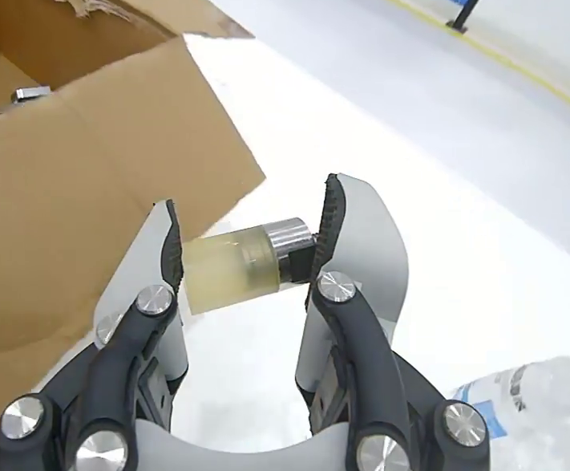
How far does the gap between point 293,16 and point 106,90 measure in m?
2.05

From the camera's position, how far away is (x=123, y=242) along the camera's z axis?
19.6 centimetres

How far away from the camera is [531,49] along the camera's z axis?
232.1 centimetres

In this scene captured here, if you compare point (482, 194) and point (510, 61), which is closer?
point (482, 194)

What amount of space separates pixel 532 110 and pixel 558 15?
624 millimetres

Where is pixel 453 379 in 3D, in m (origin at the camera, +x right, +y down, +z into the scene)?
(0.147, 0.133, 0.368)

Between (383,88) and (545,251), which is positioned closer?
(545,251)

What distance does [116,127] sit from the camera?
0.709 feet

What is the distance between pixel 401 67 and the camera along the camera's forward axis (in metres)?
1.96

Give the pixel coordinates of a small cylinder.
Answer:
[240, 266]

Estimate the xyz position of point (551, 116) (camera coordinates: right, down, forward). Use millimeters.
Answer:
(1449, -635, 2123)

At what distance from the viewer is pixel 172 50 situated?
0.26m

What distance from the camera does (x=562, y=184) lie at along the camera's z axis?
1.76 meters

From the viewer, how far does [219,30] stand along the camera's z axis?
0.30m

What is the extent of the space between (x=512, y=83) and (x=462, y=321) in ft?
7.70

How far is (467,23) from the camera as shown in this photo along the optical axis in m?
2.40

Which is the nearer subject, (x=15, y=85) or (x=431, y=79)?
(x=15, y=85)

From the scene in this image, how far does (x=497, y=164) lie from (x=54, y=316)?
73.59 inches
